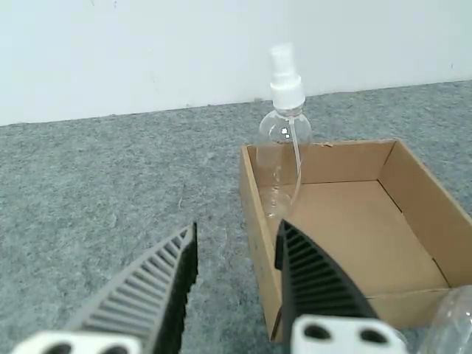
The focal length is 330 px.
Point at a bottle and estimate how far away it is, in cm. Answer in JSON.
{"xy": [284, 136], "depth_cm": 29.5}
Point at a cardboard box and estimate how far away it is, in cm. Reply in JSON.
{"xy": [371, 204], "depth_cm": 36.2}
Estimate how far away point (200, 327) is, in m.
0.258
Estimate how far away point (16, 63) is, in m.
0.453
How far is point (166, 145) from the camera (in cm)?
44.3
